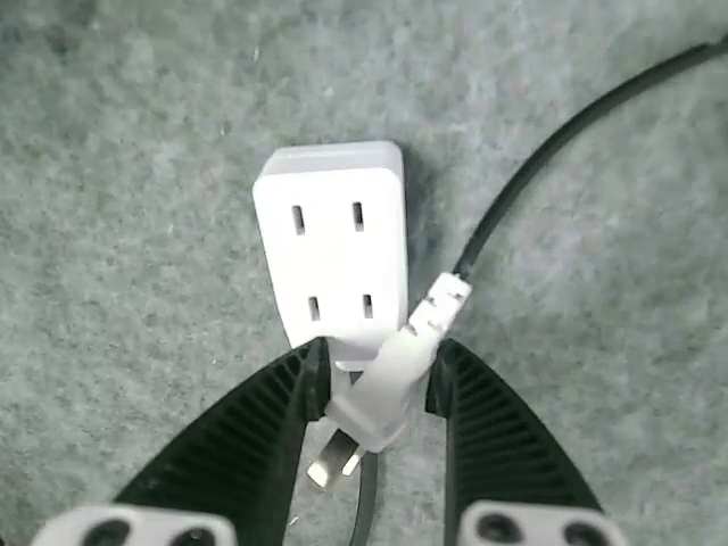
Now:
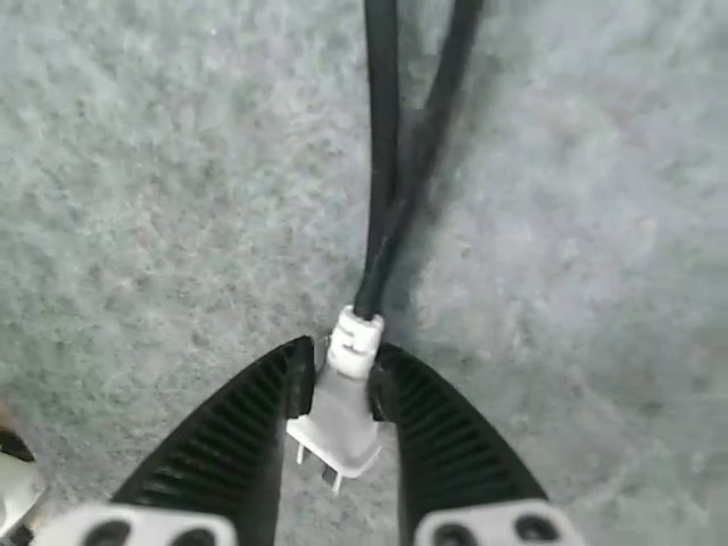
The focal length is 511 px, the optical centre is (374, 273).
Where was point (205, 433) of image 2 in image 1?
on the gripper
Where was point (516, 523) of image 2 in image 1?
on the gripper
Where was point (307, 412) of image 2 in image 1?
on the gripper
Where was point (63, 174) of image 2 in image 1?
[95, 437]
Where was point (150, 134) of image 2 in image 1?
[165, 415]
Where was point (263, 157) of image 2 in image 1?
hidden
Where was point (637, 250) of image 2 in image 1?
hidden
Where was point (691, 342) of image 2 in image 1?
hidden
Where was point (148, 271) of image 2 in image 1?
hidden
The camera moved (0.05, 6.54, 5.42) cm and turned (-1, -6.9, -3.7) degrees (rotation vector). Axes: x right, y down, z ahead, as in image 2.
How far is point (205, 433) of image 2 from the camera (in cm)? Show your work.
Same point in image 1: it moves with the camera, so can't triangulate
Estimated depth ≈ 9.2 cm
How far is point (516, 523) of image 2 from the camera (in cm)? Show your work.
Same point in image 1: it moves with the camera, so can't triangulate
Estimated depth ≈ 7.5 cm
